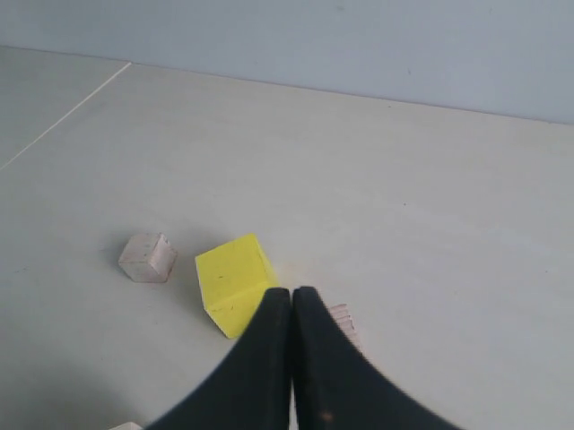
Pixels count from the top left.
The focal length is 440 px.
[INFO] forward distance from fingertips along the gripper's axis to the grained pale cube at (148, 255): 32.2 cm
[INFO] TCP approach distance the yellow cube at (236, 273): 24.3 cm
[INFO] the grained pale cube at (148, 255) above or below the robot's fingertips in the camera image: Above
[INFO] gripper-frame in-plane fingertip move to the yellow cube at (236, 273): Left by 4.2 cm and down by 12.6 cm
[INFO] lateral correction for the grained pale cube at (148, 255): Left
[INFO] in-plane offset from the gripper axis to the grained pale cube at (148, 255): Left by 14.4 cm and down by 14.9 cm
